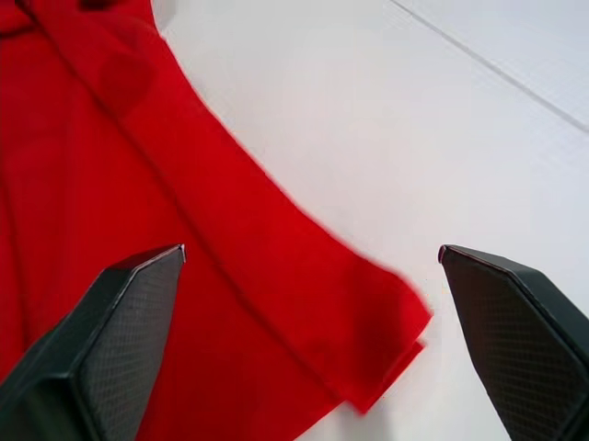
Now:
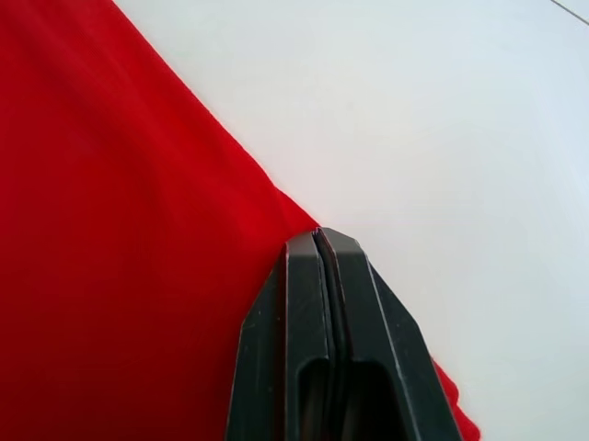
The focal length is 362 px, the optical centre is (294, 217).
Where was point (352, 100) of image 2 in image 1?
[411, 183]
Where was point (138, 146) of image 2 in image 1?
[268, 198]
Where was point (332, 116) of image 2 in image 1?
[395, 193]
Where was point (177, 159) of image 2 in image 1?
[290, 209]
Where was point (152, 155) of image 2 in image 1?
[276, 205]
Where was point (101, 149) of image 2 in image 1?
[247, 197]
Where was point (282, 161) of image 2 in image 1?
[355, 219]
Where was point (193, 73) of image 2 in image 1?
[306, 155]
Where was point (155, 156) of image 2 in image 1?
[278, 205]
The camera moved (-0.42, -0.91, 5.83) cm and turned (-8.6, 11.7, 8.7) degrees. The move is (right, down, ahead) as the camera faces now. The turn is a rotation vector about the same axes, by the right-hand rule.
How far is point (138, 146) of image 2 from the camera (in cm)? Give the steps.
In image 1: (268, 198)
Lens distortion: small
With the camera's turn undone = (268, 198) rotated by (8.6, -11.7, -8.7) degrees = (183, 151)
Shift in x = 183 - 138 = 45 px
Pixels from centre = 183 - 294 = -111 px
Depth = (focal length × move right - pixels from centre × move ahead) / shift = (362 × (-0.42) - (-111) × 5.83) / 45 = (-152.04 - (-647.13)) / 45 = 495.09 / 45 = 11.0 cm
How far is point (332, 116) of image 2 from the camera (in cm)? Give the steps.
In image 1: (395, 193)
Lens distortion: small
With the camera's turn undone = (395, 193) rotated by (8.6, -11.7, -8.7) degrees = (311, 130)
Shift in x = 311 - 332 = -21 px
Pixels from centre = 311 - 294 = 17 px
Depth = (focal length × move right - pixels from centre × move ahead) / shift = (362 × (-0.42) - 17 × 5.83) / (-21) = (-152.04 - 99.11) / (-21) = -251.15 / (-21) = 12.0 cm
